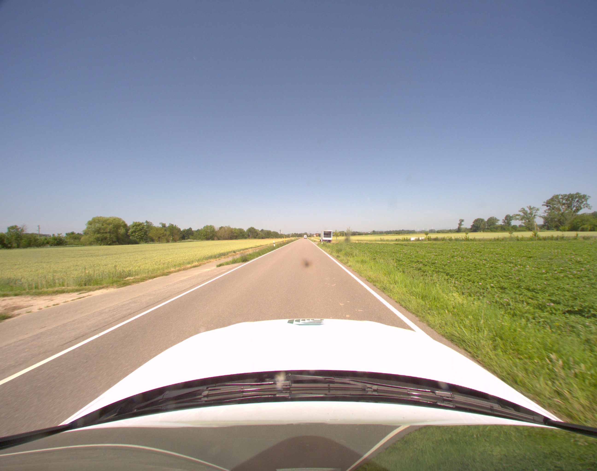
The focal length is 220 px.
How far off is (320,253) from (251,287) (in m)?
12.6

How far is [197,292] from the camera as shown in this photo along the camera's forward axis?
6.69m

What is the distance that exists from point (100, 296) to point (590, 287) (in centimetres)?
1531

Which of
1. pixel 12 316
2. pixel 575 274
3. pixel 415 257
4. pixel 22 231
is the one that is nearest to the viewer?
pixel 12 316

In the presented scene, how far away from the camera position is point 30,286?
31.4 ft

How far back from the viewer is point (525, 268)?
915cm

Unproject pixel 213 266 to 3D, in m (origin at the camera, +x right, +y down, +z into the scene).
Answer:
(-6.03, 2.15, 15.16)

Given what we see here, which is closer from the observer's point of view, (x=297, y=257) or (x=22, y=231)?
(x=297, y=257)

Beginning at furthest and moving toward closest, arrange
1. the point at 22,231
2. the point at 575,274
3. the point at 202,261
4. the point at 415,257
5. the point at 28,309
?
1. the point at 22,231
2. the point at 202,261
3. the point at 415,257
4. the point at 575,274
5. the point at 28,309

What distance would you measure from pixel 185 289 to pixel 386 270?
6737mm

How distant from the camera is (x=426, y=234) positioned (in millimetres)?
59267

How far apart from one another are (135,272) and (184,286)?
7.16 metres

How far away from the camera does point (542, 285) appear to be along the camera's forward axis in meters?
6.80

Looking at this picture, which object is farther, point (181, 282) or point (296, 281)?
point (181, 282)

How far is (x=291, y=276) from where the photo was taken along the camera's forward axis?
27.0 ft

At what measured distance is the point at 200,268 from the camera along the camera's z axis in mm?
14210

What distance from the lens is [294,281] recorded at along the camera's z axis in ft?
23.8

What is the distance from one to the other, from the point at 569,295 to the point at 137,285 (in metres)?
14.3

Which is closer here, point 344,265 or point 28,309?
point 28,309

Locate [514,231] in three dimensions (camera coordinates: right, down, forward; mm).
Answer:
(51192, -656, 53915)

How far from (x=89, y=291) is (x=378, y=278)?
37.1 ft

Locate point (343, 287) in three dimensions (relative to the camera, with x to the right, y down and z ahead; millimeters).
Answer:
(1179, 1527, 6430)

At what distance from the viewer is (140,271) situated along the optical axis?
1327 cm
